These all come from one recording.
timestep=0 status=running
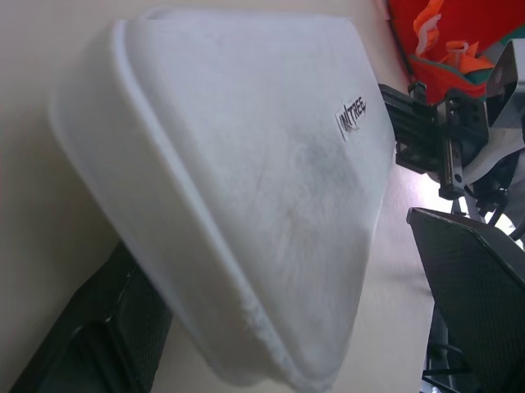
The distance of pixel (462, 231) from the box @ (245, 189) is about 0.052 metres.
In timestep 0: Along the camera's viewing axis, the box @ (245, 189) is 0.060 metres out.
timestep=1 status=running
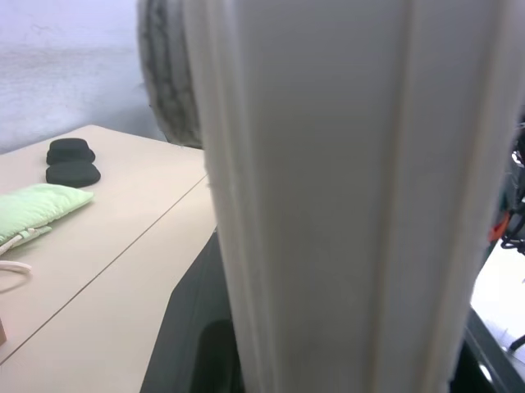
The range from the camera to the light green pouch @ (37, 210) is 0.412 metres.
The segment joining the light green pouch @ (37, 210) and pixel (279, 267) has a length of 0.459 metres.
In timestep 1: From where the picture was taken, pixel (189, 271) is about 0.072 metres away.
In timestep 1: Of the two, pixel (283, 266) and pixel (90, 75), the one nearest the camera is pixel (283, 266).
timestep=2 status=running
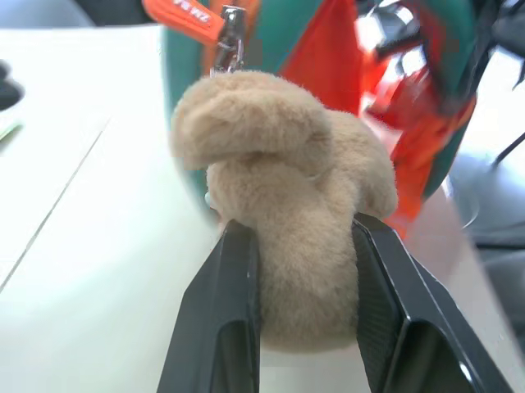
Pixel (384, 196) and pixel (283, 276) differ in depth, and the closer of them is pixel (283, 276).
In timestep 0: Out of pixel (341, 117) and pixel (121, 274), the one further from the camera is pixel (341, 117).
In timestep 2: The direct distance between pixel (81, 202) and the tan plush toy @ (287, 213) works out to 0.323 metres.
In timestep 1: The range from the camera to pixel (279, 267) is 0.060 metres.
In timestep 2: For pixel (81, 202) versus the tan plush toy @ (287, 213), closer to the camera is the tan plush toy @ (287, 213).
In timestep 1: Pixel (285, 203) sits 0.057 metres from the camera.
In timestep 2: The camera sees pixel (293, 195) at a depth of 0.079 metres.
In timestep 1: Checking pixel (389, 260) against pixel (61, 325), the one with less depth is pixel (389, 260).
